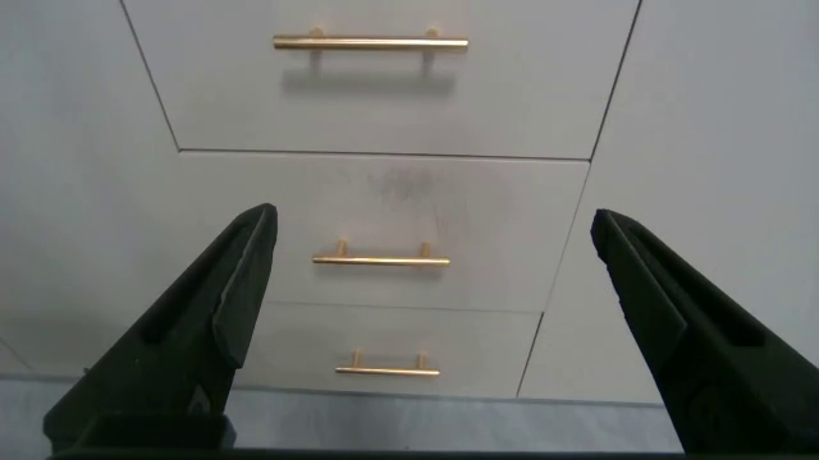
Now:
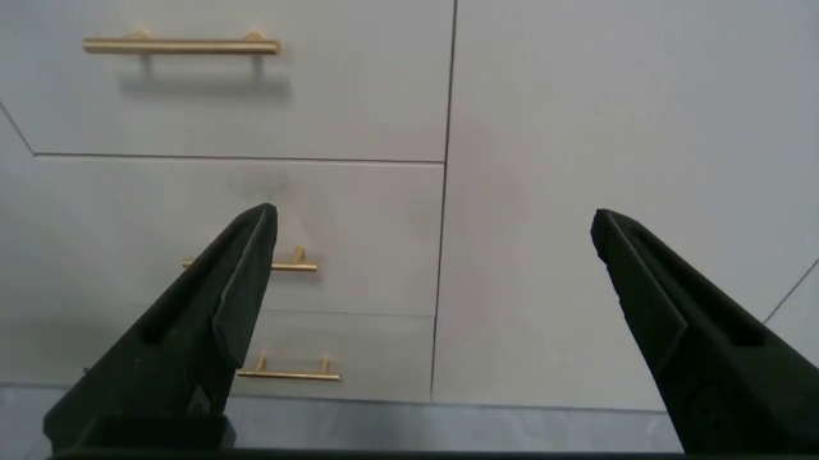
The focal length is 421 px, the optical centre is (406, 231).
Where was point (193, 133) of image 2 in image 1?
[345, 129]
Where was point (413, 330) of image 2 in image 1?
[516, 326]
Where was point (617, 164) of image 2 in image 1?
[760, 161]
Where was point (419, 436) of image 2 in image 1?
[497, 432]
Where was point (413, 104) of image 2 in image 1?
[574, 101]
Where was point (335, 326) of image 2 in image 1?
[439, 322]
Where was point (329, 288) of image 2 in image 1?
[442, 284]
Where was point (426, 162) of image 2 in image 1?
[572, 160]
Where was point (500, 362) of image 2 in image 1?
[594, 358]
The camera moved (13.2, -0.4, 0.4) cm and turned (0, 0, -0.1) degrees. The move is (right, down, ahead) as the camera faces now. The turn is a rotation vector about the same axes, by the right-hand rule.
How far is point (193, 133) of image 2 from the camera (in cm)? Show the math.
Match in image 1: (345, 129)
Lens distortion: small
Corrected for the turn = (345, 129) rotated by (0, 0, 0.1) degrees = (345, 129)
Shift in x = 345 - 193 = 152 px
Pixels from centre = 345 - 406 = -61 px
Depth = (focal length * move right - pixels from centre * move ahead) / shift = (421 * 13.2 - (-61) * 0.4) / 152 = (5557.2 - (-24.4)) / 152 = 5581.6 / 152 = 36.7 cm
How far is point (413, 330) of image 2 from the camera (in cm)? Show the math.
Match in image 1: (516, 326)
Lens distortion: small
Corrected for the turn = (516, 326) rotated by (0, 0, 0.1) degrees = (516, 326)
Shift in x = 516 - 413 = 103 px
Pixels from centre = 516 - 406 = 110 px
Depth = (focal length * move right - pixels from centre * move ahead) / shift = (421 * 13.2 - 110 * 0.4) / 103 = (5557.2 - 44) / 103 = 5513.2 / 103 = 53.5 cm
